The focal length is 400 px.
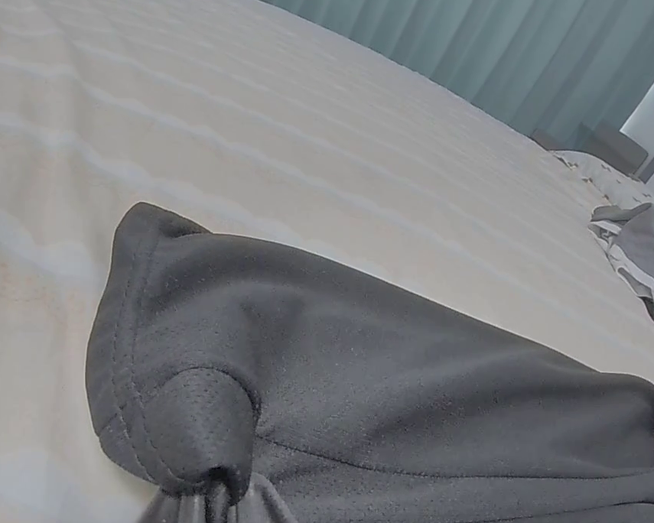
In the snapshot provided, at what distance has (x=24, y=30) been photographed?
0.816 ft

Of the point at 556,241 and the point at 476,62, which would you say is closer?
the point at 556,241

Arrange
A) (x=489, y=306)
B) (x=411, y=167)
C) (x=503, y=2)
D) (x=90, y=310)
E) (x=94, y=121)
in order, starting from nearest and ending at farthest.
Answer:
(x=90, y=310)
(x=94, y=121)
(x=489, y=306)
(x=411, y=167)
(x=503, y=2)

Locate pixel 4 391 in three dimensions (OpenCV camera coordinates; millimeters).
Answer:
(-88, 37, 83)

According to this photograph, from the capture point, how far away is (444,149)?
53.4 centimetres

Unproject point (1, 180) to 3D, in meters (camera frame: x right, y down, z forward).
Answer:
(-0.139, -0.038, 0.133)

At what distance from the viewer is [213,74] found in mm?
343

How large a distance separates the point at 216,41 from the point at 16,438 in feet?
1.63

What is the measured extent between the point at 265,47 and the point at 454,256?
43.4 centimetres

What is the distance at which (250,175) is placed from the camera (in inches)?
9.24

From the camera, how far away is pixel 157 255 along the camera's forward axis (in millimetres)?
129

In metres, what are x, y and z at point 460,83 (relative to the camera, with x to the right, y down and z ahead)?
(0.577, -0.726, 1.603)

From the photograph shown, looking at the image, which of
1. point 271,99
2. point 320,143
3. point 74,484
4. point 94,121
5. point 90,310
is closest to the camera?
point 74,484

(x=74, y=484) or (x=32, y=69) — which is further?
(x=32, y=69)

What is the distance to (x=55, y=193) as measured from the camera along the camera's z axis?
0.15 m

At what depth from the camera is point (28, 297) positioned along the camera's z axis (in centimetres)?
10.7

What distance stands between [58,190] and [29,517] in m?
0.14

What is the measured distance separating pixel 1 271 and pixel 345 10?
1646 millimetres

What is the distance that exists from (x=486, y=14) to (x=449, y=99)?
28.47 inches

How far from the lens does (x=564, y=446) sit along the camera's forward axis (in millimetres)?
213

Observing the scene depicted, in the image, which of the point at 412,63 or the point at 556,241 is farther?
the point at 412,63

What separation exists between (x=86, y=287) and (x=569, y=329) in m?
0.35

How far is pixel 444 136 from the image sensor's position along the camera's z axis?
0.60 m
